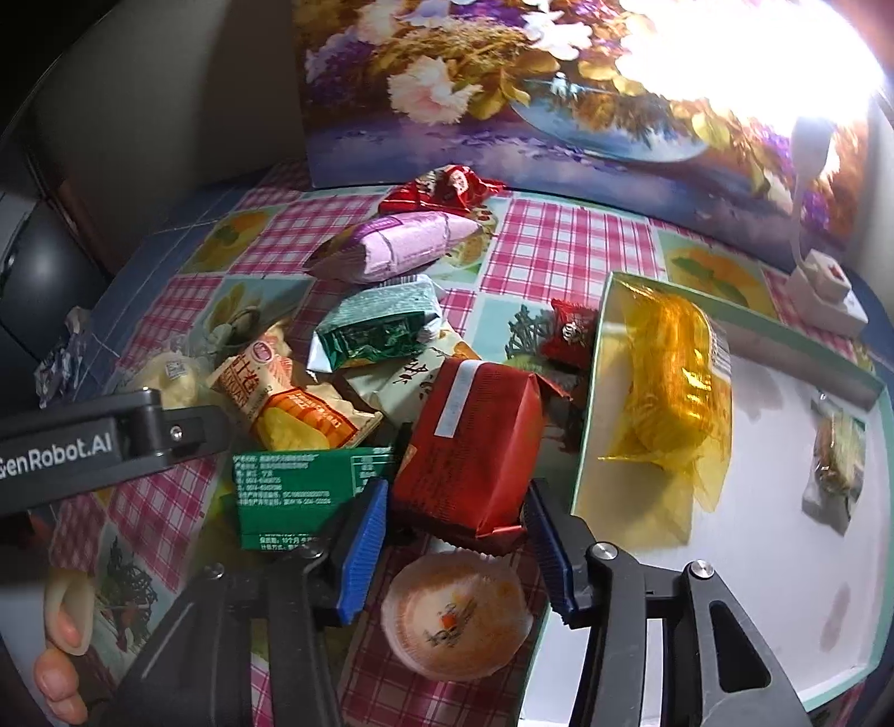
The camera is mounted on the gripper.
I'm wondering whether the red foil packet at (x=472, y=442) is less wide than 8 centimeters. Yes.
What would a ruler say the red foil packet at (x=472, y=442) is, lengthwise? Roughly 6.3 centimeters.
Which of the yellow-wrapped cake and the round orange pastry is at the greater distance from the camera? The yellow-wrapped cake is further.
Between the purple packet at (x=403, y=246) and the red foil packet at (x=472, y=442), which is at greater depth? The purple packet is further away.
